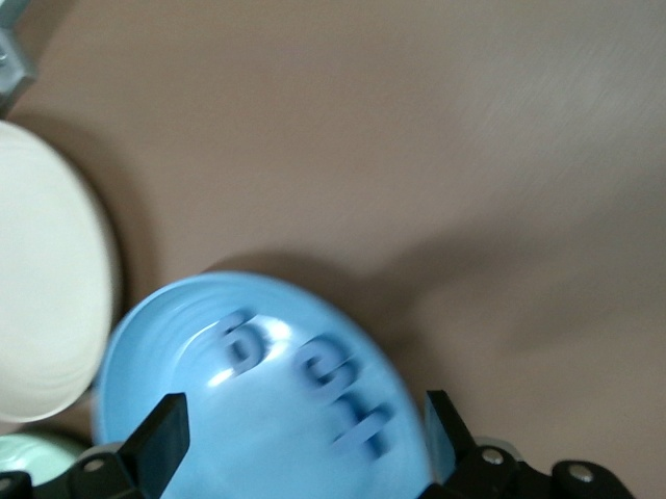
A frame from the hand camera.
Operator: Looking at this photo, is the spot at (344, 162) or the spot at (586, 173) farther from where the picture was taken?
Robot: The spot at (344, 162) is the farther one.
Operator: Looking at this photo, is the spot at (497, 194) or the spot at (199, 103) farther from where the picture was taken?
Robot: The spot at (199, 103) is the farther one.
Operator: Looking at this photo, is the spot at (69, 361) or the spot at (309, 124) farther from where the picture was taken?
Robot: The spot at (69, 361) is the farther one.
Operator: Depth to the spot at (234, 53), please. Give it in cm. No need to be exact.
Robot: 21 cm.
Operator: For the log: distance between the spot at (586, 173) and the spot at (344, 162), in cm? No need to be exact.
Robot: Looks like 11 cm.
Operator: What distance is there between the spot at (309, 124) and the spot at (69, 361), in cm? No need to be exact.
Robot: 24 cm
